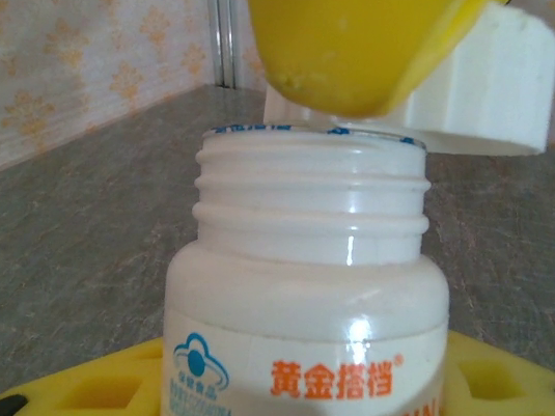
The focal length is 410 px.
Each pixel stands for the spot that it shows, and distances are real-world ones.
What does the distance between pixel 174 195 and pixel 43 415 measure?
0.328m

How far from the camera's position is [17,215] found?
35.5cm

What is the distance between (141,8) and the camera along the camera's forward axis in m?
0.546

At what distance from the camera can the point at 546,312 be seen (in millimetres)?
256

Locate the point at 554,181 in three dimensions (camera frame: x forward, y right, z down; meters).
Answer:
(0.398, 0.280, -0.027)

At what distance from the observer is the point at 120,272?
294mm

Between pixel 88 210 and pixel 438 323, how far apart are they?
354 mm

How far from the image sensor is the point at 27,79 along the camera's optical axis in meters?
0.443

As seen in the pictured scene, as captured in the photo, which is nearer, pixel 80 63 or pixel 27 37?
pixel 27 37

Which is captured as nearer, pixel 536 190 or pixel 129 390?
pixel 129 390

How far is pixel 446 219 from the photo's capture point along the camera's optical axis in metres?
0.345

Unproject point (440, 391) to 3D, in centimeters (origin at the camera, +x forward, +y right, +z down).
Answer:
(6.2, 2.5, 2.8)

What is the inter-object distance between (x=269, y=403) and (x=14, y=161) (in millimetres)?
485

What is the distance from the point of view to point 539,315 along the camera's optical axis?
25.4 centimetres

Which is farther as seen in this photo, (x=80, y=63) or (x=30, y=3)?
(x=80, y=63)

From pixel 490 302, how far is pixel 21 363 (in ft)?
0.934

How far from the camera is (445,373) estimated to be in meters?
0.066
